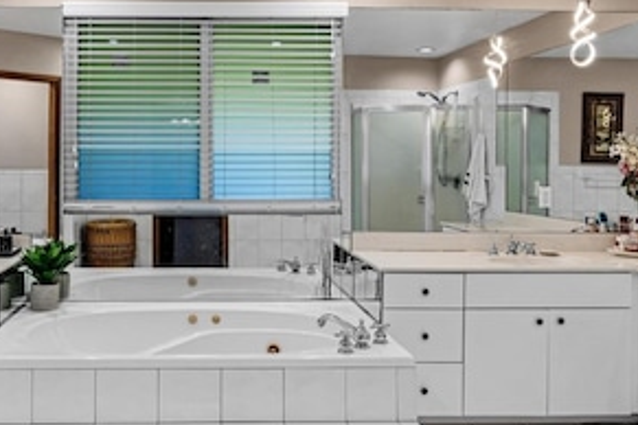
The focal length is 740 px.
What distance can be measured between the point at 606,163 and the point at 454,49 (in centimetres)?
103

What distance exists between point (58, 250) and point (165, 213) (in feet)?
2.15

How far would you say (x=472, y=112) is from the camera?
13.9 feet

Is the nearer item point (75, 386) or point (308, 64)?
point (75, 386)

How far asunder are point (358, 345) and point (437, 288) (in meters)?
0.67

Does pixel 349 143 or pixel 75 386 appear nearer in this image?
pixel 75 386

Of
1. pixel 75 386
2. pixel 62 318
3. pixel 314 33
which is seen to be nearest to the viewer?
pixel 75 386

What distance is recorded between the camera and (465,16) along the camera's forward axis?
4.11 meters

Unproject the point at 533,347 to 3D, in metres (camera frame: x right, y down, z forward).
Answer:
(0.99, 0.63, 3.72)

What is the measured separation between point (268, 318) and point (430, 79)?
162cm

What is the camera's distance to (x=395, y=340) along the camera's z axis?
3.59m

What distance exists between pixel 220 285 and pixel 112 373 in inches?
47.6

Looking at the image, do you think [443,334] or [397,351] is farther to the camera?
[443,334]

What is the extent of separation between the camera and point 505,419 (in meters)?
3.81

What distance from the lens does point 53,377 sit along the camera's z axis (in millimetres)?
2748

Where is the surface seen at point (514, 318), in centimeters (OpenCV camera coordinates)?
(90, 49, 370)

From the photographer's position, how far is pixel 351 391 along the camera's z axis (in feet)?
9.68

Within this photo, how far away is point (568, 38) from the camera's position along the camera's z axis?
424cm

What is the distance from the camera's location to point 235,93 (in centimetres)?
404

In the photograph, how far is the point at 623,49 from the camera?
4.25 metres

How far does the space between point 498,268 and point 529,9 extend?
1.48 metres

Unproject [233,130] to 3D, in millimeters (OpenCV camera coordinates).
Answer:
(-484, -460, 4064)

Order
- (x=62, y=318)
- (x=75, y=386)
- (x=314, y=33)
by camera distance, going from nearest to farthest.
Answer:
1. (x=75, y=386)
2. (x=62, y=318)
3. (x=314, y=33)
